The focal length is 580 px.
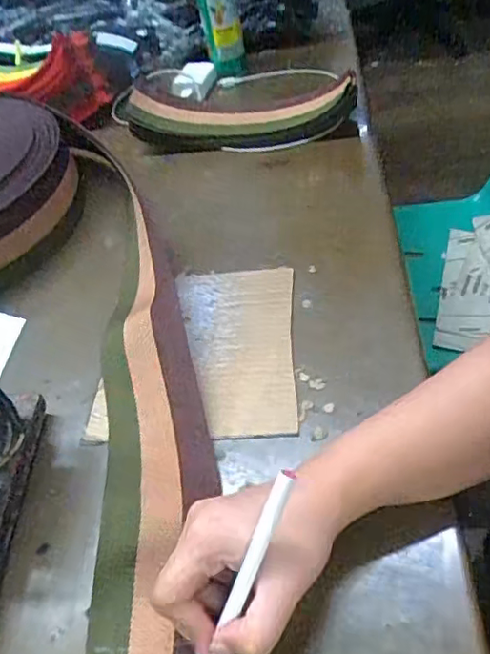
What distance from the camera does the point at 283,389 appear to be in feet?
1.451

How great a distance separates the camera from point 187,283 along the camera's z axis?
0.526m

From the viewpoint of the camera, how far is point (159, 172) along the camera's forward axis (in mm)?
661

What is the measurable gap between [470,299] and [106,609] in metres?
0.700

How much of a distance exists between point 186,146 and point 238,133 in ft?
0.215

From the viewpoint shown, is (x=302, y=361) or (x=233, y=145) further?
(x=233, y=145)

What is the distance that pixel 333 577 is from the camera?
1.146 feet

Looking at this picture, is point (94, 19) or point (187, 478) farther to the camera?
point (94, 19)

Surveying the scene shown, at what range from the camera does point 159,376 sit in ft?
1.487

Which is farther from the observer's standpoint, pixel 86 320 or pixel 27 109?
pixel 27 109

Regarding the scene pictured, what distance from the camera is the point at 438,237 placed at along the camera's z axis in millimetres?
953

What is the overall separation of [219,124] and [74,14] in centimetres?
35.9

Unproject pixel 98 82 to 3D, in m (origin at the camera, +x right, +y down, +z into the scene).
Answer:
(-0.191, -0.320, 0.748)

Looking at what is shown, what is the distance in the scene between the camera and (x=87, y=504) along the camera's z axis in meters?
0.408

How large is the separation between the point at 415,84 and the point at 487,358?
63.03 inches

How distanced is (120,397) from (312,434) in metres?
0.154

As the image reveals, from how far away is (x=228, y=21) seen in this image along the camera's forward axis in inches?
31.51

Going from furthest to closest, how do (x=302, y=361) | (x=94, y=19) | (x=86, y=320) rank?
1. (x=94, y=19)
2. (x=86, y=320)
3. (x=302, y=361)

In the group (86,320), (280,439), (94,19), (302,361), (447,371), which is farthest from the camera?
(94,19)

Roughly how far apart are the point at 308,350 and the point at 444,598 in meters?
0.202

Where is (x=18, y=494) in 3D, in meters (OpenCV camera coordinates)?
(-0.152, 0.112, 0.401)

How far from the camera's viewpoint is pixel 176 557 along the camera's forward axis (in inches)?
12.01

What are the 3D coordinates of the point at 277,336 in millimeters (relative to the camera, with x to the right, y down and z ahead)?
(27, 7, 477)
